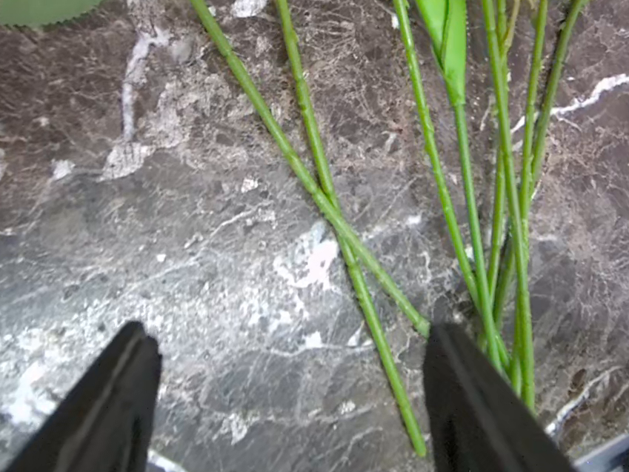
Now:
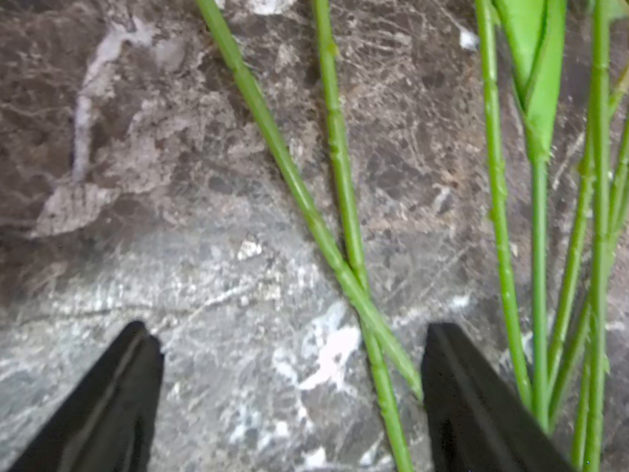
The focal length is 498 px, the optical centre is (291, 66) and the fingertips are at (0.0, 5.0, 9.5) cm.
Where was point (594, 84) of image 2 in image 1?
[489, 44]
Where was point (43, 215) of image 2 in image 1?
[106, 166]
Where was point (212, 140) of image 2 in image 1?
[216, 108]
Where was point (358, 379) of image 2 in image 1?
[340, 280]
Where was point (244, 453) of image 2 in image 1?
[259, 334]
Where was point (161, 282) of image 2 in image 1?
[189, 210]
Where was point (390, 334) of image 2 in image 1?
[361, 246]
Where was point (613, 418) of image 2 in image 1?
[556, 313]
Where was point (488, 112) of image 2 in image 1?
[411, 73]
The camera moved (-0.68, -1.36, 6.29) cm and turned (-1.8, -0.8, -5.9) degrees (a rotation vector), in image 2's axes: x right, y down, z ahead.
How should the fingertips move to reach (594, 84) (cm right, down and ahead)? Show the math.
In image 1: (489, 44)
Lens distortion: small
Corrected for the turn = (489, 44) rotated by (1.8, 0.8, 5.9) degrees = (499, 49)
Shift in x = 499 - 594 = -95 px
Pixels from centre = 499 - 291 = 208 px
Depth = (focal length * move right - pixels from centre * move ahead) / shift = (498 * (-0.68) - 208 * 6.29) / (-95) = (-338.64 - 1308.32) / (-95) = -1646.96 / (-95) = 17.3 cm
Right of the camera = (x - centre x) * depth / focal length = (594 - 291) * 17.3 / 498 = 10.5 cm
Down from the camera = (y - centre y) * depth / focal length = (84 - 66) * 17.3 / 498 = 0.6 cm
From the fingertips = (right, down, depth) - fingertips = (10.5, 0.6, 17.3) - (0.0, 5.0, 9.5) = (10.5, -4.4, 7.8) cm
Is that point where the fingertips would close? no
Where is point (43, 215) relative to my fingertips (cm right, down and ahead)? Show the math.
In image 1: (106, 166)
Lens distortion: small
Corrected for the turn = (106, 166) rotated by (1.8, 0.8, 5.9) degrees = (106, 130)
Shift in y = 130 - 215 = -85 px
Pixels from centre = 130 - 66 = 64 px
Depth = (focal length * move down - pixels from centre * move ahead) / shift = (498 * (-1.36) - 64 * 6.29) / (-85) = (-677.28 - 402.56) / (-85) = -1079.84 / (-85) = 12.7 cm
Right of the camera ~ -6.3 cm
Down from the camera ~ 3.6 cm
From the fingertips = (right, down, depth) - fingertips = (-6.3, 3.6, 12.7) - (0.0, 5.0, 9.5) = (-6.3, -1.4, 3.2) cm
Is that point where the fingertips would close? no
